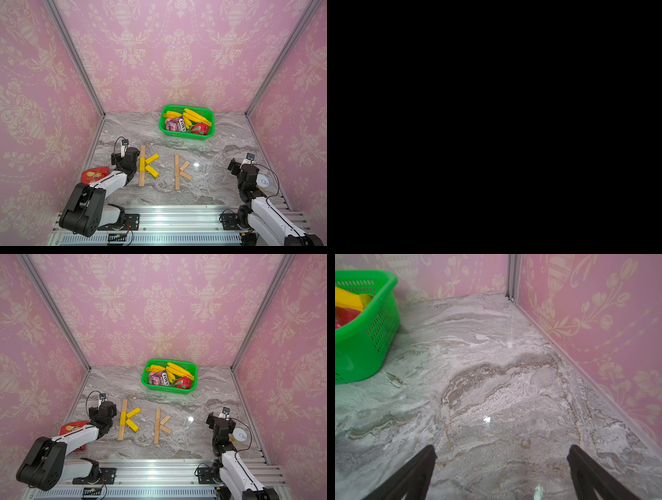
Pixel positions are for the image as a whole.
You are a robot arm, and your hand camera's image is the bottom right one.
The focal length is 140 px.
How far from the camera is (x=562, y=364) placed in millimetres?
271

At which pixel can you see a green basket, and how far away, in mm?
[357, 343], 201 mm

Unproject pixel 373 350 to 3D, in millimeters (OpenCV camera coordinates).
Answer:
(-207, -41, 229)

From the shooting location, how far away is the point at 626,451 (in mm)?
176

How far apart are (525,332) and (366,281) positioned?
37.6cm

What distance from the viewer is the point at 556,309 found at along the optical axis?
0.355m

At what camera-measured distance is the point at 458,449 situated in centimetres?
17.7

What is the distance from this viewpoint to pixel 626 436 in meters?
0.187

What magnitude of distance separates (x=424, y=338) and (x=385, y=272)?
15.4 centimetres

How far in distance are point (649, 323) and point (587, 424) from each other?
0.164m

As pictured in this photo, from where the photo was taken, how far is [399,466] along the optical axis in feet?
0.544

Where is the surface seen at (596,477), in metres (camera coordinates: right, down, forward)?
(0.048, 0.046, 0.068)

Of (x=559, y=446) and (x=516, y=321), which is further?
(x=516, y=321)

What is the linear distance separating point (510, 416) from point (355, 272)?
1.412 ft

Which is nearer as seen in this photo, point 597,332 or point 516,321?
point 597,332

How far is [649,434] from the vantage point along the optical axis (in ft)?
0.694

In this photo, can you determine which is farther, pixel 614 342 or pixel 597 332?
pixel 597 332

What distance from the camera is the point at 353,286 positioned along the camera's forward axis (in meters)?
0.310
